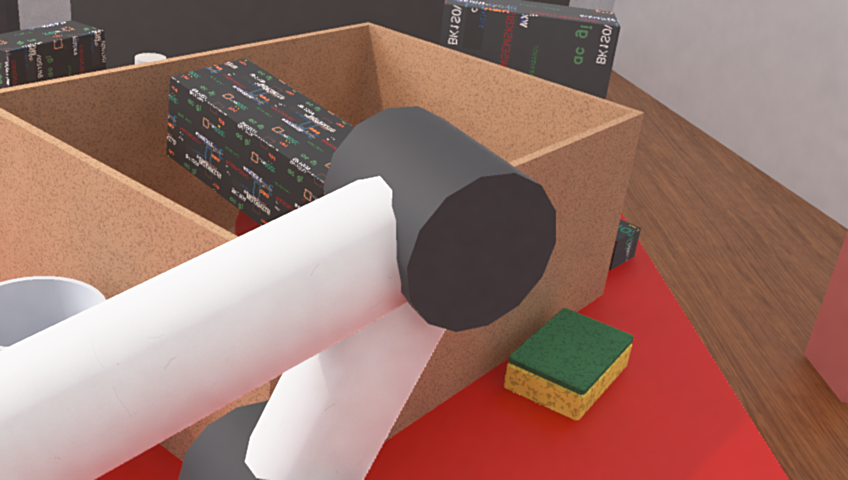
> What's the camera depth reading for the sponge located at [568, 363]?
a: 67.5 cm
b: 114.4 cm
a
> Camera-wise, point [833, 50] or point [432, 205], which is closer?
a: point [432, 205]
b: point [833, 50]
a
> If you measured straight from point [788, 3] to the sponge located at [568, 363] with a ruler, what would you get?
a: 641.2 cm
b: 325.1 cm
b
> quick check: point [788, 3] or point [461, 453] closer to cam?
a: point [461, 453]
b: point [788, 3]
a
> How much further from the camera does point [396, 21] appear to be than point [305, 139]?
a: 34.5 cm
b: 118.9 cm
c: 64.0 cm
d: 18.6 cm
c
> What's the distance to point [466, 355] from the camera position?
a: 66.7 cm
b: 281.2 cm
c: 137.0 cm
a
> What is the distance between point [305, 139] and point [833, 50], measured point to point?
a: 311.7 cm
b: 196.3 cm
a
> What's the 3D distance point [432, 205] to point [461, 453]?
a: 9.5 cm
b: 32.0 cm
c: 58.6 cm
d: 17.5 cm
b
